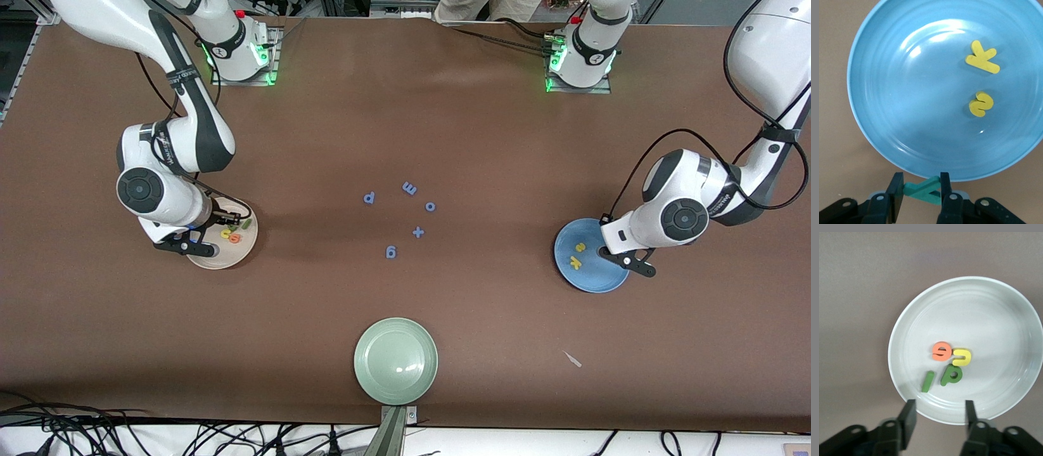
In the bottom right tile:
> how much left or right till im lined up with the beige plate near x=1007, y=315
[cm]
right by 8.2
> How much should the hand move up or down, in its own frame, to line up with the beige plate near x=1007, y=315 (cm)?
up by 8.9
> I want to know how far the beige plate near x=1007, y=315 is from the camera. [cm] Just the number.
23.3
